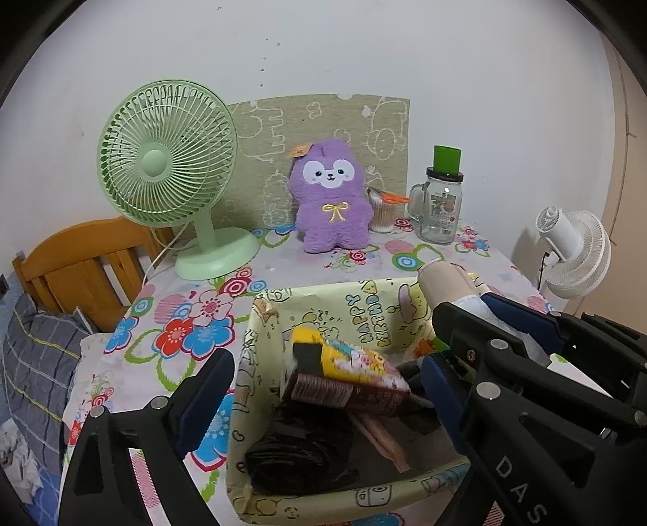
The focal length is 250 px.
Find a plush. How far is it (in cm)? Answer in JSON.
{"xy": [326, 179], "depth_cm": 40.3}
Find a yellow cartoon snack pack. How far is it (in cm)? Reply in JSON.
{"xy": [324, 371], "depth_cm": 12.2}
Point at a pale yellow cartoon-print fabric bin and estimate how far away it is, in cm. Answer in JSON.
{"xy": [360, 313], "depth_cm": 20.4}
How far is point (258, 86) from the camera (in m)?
0.363
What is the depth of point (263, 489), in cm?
7.9
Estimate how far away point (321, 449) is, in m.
0.093
